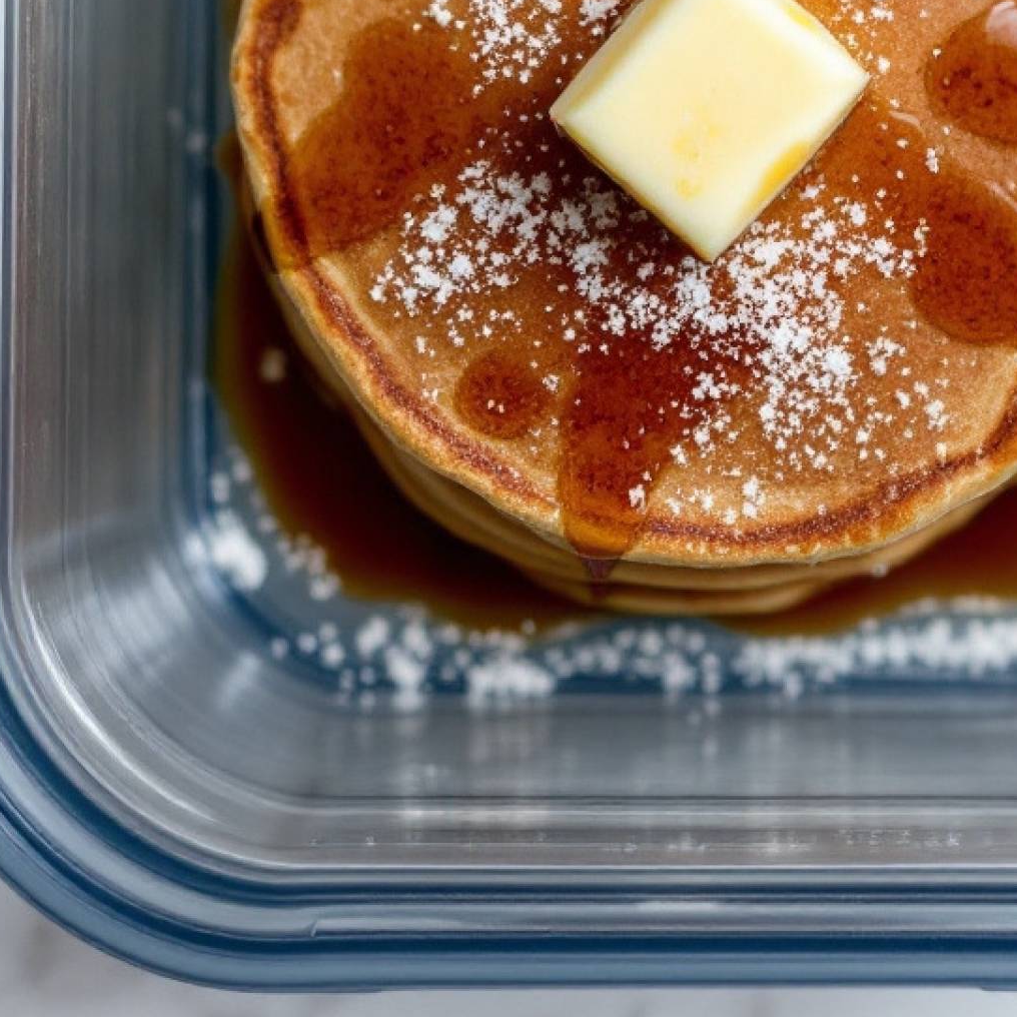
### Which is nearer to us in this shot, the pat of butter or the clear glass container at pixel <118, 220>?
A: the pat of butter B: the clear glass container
A

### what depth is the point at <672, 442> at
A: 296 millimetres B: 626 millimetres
A

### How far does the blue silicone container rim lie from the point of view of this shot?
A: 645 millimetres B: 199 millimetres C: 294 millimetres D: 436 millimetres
C

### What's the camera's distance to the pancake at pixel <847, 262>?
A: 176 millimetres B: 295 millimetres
B

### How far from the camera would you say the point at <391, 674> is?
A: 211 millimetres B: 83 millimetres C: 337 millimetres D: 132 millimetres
C

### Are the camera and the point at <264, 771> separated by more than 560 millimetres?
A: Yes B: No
B

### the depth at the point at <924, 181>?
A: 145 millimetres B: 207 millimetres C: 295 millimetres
C

